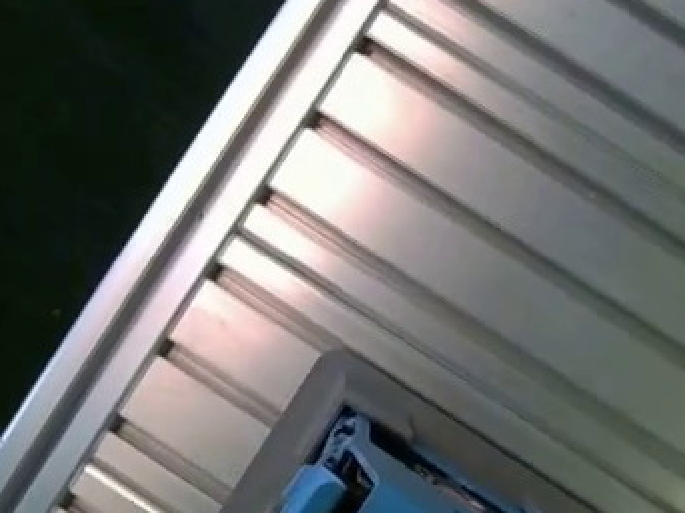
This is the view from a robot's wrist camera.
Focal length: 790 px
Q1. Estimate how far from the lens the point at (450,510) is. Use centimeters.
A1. 20.0 centimeters

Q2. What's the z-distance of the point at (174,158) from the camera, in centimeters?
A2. 118.6 centimeters

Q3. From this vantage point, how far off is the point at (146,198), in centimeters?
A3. 118.2 centimeters

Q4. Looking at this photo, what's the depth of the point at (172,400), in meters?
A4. 0.344 meters

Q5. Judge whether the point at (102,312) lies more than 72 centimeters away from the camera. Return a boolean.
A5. false

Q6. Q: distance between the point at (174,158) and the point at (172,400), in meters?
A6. 0.883 meters

